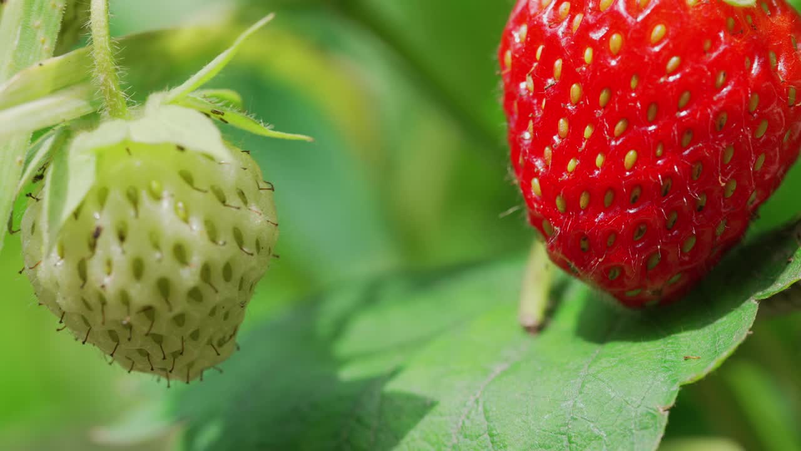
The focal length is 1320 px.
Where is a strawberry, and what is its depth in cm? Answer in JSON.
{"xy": [156, 254], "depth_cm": 10.8}
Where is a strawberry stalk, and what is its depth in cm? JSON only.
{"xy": [535, 290], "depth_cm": 13.7}
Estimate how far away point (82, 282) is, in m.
0.110
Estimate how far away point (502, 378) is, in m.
0.126
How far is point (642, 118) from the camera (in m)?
0.114
